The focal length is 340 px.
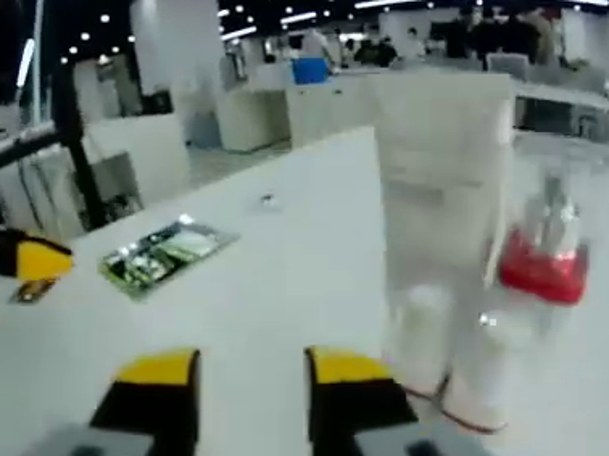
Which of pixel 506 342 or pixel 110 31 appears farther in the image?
pixel 110 31

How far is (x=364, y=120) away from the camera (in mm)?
2633

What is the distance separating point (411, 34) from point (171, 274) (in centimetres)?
507.9

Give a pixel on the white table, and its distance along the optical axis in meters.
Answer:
[268,282], 0.326 meters

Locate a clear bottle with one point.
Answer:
(545, 260)

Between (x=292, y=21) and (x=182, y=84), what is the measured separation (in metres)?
2.151

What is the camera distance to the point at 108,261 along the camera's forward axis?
1.248 ft

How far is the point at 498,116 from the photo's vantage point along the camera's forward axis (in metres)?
0.095

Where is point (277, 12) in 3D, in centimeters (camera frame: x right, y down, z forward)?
(-32.6, -350.0, 466.4)

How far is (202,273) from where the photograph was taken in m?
0.351

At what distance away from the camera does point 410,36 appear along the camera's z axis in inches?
165.02

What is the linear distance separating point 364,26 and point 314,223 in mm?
5088

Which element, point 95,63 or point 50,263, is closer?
point 50,263

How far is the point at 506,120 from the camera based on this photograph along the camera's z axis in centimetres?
9.5

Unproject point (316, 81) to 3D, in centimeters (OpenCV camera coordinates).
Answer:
(14.4, -137.5, 297.1)

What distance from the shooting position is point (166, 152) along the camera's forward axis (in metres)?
2.017

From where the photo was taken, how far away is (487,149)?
10.0cm

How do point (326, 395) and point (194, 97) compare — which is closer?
point (326, 395)

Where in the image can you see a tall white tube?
[424, 340]

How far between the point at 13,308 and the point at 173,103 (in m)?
4.507
